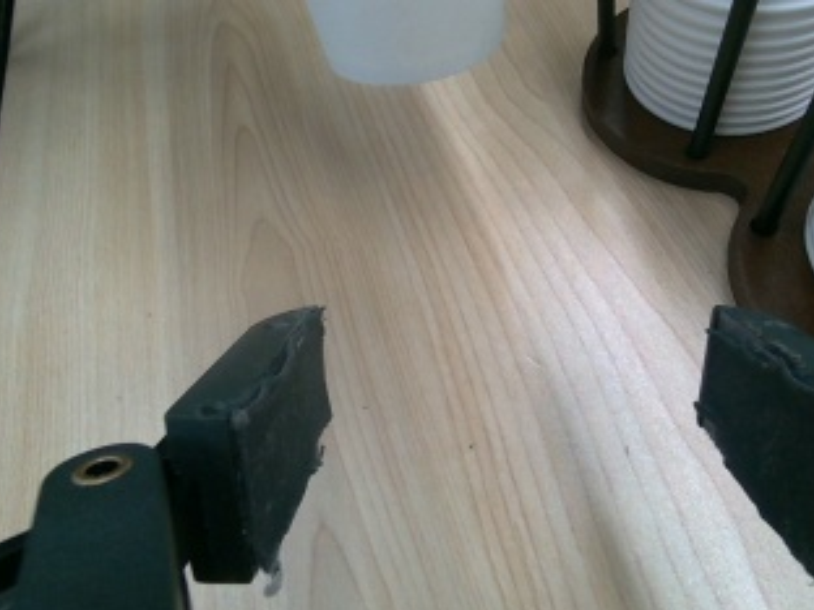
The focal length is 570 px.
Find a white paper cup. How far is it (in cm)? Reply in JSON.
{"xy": [397, 43], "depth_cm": 15.1}
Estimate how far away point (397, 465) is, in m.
0.177
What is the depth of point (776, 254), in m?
0.180
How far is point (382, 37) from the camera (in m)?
0.151
